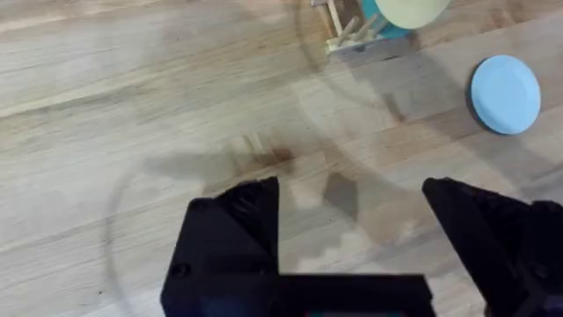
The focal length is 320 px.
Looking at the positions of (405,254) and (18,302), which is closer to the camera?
(18,302)

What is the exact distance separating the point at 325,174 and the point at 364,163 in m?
0.055

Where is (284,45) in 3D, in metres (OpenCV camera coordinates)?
(0.007, -0.149, 0.410)

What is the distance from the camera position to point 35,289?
338 mm

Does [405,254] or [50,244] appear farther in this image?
[405,254]

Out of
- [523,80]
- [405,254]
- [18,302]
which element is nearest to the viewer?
[18,302]

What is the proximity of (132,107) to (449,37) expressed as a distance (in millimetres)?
435

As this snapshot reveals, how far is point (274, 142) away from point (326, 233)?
0.430 feet

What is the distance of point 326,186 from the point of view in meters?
0.405

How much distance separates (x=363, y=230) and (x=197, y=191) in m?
0.213

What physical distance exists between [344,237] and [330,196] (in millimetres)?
54

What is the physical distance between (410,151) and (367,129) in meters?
0.067

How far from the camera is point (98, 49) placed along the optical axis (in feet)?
1.210

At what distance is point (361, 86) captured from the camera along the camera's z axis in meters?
0.425

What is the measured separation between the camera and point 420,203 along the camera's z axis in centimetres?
42.7

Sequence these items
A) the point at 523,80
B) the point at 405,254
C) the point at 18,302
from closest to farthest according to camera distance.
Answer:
the point at 18,302 → the point at 405,254 → the point at 523,80

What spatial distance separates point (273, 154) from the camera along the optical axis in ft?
1.299

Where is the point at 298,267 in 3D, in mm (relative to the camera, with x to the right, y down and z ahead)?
(24, 128, 391)

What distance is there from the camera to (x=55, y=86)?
0.357 m

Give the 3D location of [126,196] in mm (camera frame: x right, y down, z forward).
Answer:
(-172, 39, 361)

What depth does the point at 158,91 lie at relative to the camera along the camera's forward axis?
0.377m

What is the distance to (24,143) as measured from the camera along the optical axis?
0.347m
